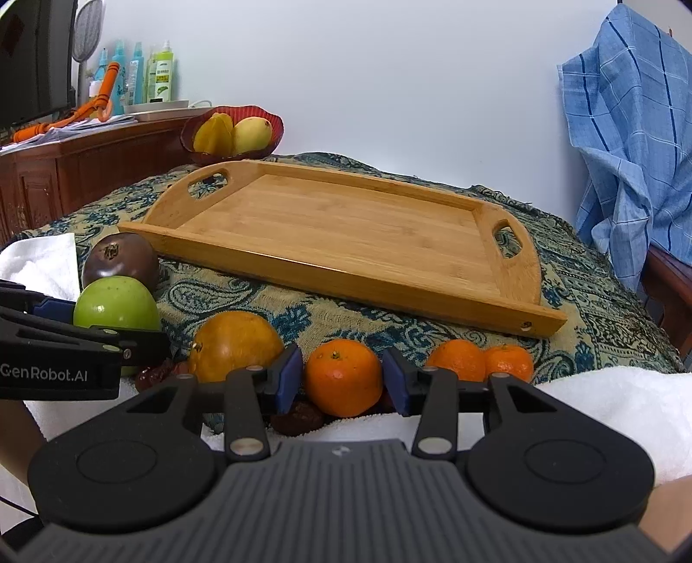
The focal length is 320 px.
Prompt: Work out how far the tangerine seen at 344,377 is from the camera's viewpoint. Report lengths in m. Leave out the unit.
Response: 0.130

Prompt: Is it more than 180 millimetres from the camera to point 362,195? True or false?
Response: true

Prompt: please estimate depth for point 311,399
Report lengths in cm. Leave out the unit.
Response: 13.7

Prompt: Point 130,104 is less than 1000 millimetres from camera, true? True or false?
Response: true

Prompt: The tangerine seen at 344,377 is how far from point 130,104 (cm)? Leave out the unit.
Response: 87.8

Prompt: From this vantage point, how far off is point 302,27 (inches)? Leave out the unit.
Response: 25.2

